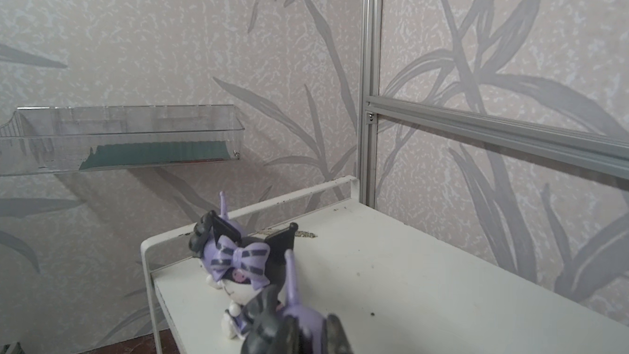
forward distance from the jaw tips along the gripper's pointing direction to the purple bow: 53 millimetres
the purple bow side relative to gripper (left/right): left
